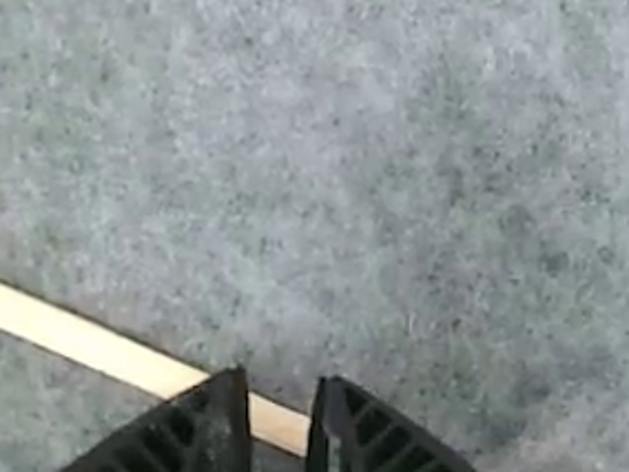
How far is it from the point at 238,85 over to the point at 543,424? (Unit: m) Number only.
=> 0.076
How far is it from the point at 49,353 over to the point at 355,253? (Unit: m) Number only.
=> 0.049
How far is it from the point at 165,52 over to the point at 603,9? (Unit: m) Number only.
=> 0.082
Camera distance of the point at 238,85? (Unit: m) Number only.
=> 0.155
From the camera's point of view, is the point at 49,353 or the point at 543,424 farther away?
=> point at 543,424
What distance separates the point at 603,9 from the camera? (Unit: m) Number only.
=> 0.182
